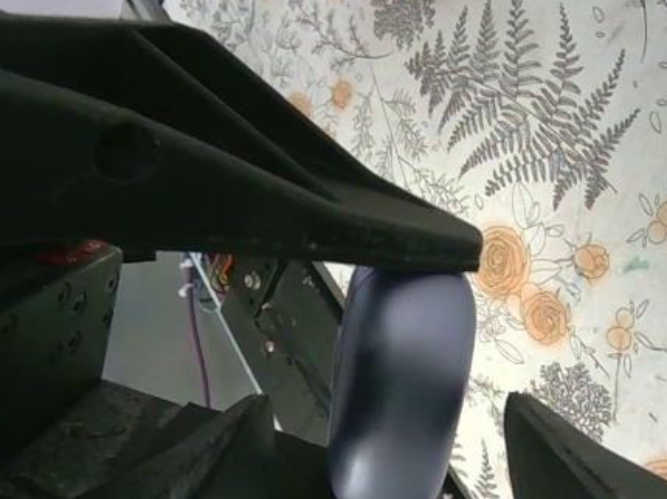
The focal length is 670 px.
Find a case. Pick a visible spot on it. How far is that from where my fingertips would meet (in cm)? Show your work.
Where the fingertips would meet: at (388, 405), depth ≈ 14.9 cm
Case: at (399, 385), depth ≈ 13.2 cm
Ahead = object depth - fingertip depth = 13.2 - 14.9 = -1.7 cm
Right of the fingertips ≈ 0.2 cm
Down from the fingertips ≈ -0.6 cm
Straight-line distance = sqrt(ahead^2 + right^2 + down^2) = sqrt((-1.7)^2 + 0.2^2 + (-0.6)^2) = 1.8 cm
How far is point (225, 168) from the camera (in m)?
0.10
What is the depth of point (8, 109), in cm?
7.4
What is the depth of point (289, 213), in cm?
11.0
